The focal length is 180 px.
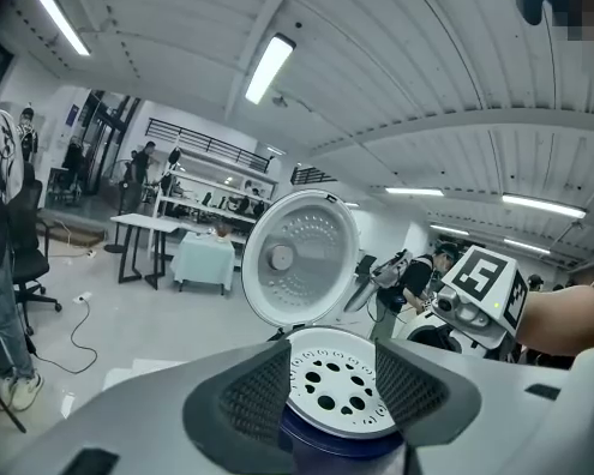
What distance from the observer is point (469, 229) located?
3.343 m

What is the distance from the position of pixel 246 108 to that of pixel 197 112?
933 millimetres

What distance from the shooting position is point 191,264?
2.057m

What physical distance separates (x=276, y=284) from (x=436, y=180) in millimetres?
3954

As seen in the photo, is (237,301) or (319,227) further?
(237,301)

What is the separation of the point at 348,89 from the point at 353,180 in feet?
8.577

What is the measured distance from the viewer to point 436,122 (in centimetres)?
153.6

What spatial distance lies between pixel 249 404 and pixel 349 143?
3367 mm

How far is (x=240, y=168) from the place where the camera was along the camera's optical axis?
3.221 metres

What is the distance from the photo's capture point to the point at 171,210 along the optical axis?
9.932 ft

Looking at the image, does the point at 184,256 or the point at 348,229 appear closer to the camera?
the point at 348,229

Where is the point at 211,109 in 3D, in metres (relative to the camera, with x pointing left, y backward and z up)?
(1.615, -2.939, 2.322)

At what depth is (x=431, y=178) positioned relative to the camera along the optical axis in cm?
290.0

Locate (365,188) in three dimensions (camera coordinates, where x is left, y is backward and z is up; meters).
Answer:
(-1.704, -4.361, 1.267)

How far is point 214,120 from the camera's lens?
3043 millimetres

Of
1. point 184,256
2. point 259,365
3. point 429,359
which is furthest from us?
point 184,256

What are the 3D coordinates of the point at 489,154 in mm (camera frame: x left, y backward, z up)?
(-2494, -1538, 1218)

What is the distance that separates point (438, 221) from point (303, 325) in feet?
16.382

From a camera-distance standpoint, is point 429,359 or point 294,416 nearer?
point 429,359

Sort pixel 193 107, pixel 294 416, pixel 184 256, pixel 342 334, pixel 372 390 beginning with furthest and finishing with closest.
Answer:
pixel 193 107 > pixel 184 256 > pixel 342 334 > pixel 372 390 > pixel 294 416

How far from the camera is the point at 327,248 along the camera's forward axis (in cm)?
37.5

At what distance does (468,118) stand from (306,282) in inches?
91.83

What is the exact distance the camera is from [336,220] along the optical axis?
14.40 inches
